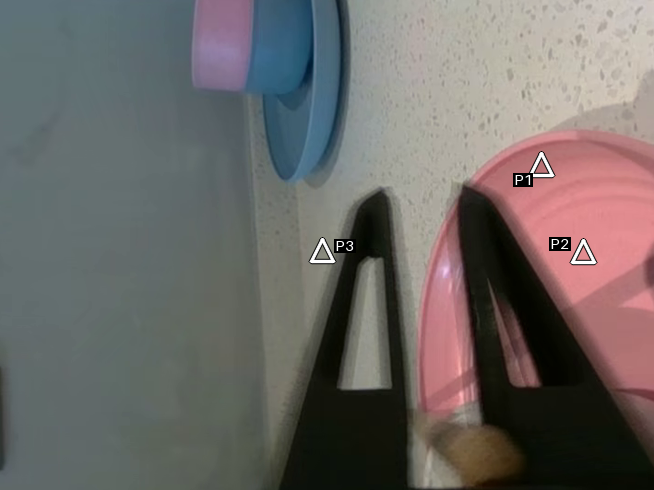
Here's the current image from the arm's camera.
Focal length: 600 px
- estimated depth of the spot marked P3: 50.7 cm
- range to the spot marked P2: 19.6 cm
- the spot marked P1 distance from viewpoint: 20.0 cm
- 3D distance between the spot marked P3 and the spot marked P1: 31.7 cm
